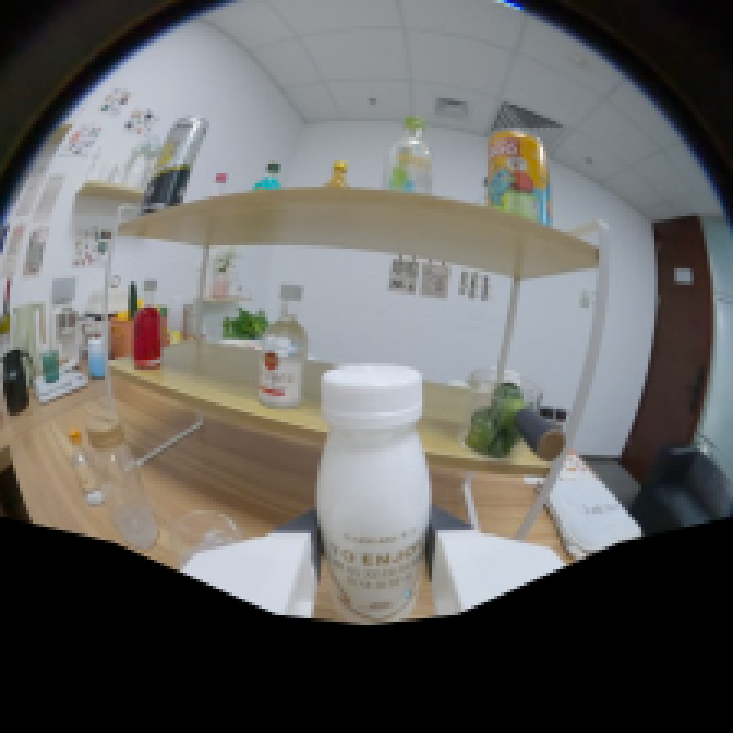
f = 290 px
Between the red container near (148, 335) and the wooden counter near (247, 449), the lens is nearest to the red container.
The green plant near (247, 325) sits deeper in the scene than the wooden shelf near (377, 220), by 120.4 centimetres.
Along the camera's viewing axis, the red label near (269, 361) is 21.3 centimetres out.
